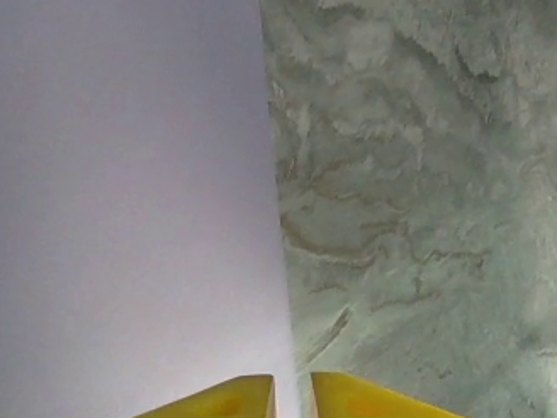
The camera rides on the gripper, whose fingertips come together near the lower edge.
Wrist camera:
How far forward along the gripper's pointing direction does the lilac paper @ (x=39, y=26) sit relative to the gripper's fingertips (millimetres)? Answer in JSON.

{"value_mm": 57}

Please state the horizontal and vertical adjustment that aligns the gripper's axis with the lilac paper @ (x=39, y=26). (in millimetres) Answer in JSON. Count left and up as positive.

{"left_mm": 48, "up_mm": 40}

